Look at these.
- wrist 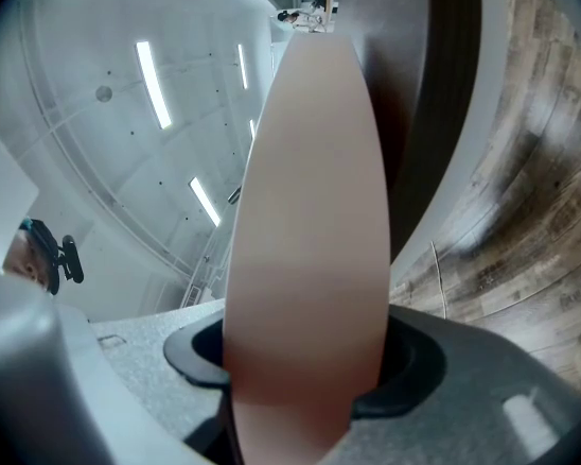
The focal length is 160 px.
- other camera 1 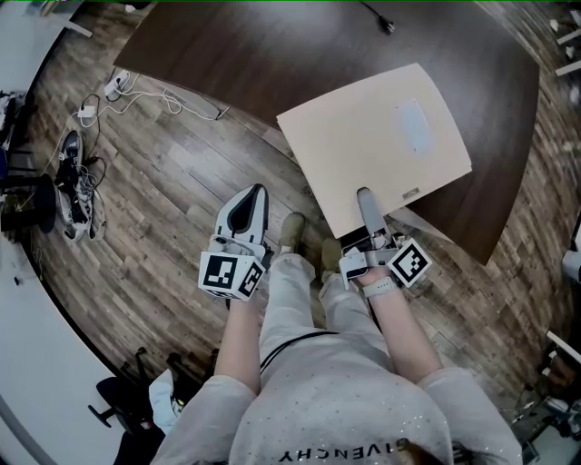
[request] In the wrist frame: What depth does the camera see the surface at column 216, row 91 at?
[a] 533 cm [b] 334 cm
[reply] b
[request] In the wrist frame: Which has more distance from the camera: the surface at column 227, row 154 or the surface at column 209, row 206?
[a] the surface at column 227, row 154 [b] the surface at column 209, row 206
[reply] a
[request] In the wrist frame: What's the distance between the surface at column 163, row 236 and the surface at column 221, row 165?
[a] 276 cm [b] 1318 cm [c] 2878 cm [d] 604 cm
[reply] a
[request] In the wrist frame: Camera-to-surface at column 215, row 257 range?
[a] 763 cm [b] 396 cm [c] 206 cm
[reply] b
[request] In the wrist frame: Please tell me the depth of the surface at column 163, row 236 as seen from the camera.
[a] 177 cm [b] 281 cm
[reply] b
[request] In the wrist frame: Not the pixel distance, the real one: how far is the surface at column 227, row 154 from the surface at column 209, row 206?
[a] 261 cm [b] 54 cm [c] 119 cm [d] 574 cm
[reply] a
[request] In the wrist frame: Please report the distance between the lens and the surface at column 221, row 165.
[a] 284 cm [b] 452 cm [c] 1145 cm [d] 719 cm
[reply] b
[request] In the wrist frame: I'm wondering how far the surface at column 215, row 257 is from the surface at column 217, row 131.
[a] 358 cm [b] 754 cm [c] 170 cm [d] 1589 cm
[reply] a
